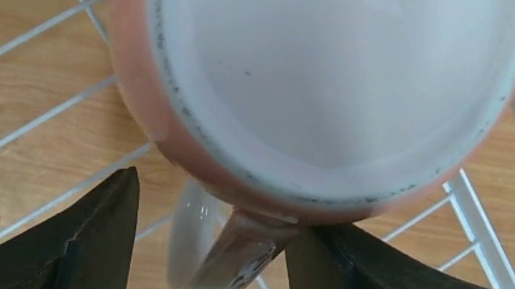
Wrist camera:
the pale pink mug located at x=330, y=9 separation from fingertips: 8 cm
